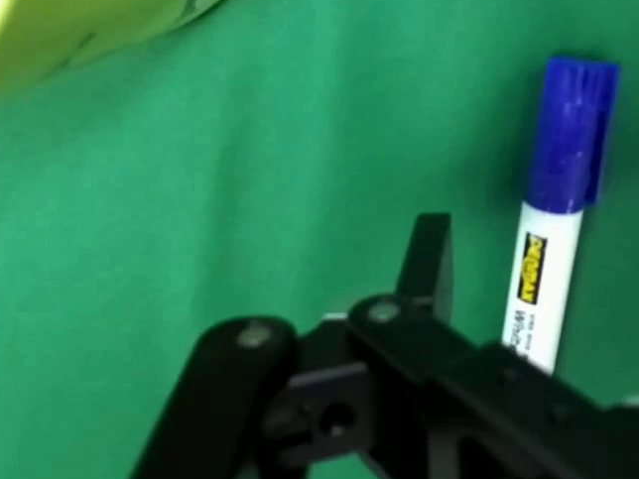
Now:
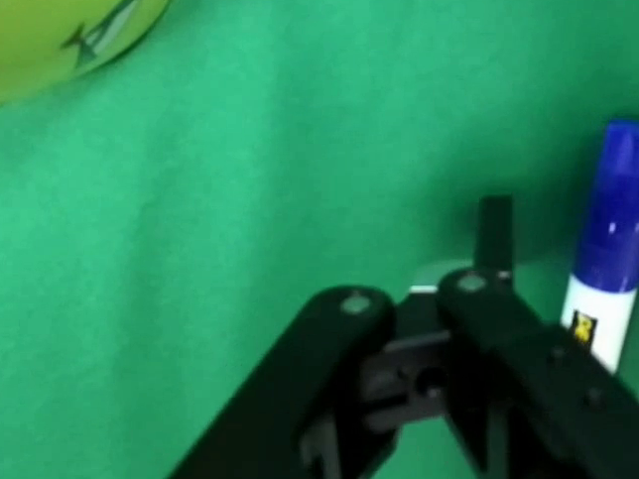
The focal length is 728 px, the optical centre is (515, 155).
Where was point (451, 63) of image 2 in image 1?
[500, 18]
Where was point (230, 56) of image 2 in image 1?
[303, 11]
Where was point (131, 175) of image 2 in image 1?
[214, 119]
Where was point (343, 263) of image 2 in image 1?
[401, 200]
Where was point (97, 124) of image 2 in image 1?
[185, 74]
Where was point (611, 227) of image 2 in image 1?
moved
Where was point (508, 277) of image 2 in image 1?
on the gripper
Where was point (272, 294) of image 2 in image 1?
[337, 228]
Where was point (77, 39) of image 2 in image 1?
out of view
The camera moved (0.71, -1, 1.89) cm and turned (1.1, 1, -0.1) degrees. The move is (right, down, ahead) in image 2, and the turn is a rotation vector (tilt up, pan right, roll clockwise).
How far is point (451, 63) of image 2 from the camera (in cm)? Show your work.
In image 1: (500, 18)
Lens distortion: small
Without the rotation = (500, 18) rotated by (-1.1, -1, 0.1) degrees = (488, 32)
Parallax in x = 488 - 451 = 37 px
Pixels from centre = 488 - 515 = -27 px
Depth = (focal length * move right - pixels from centre * move ahead) / parallax = (728 * 0.71 - (-27) * 1.89) / 37 = (516.88 - (-51.03)) / 37 = 567.91 / 37 = 15.3 cm
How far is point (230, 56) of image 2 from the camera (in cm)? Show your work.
In image 1: (303, 11)
Lens distortion: small
Without the rotation = (303, 11) rotated by (-1.1, -1, 0.1) degrees = (290, 24)
Parallax in x = 290 - 230 = 60 px
Pixels from centre = 290 - 515 = -225 px
Depth = (focal length * move right - pixels from centre * move ahead) / parallax = (728 * 0.71 - (-225) * 1.89) / 60 = (516.88 - (-425.25)) / 60 = 942.13 / 60 = 15.7 cm
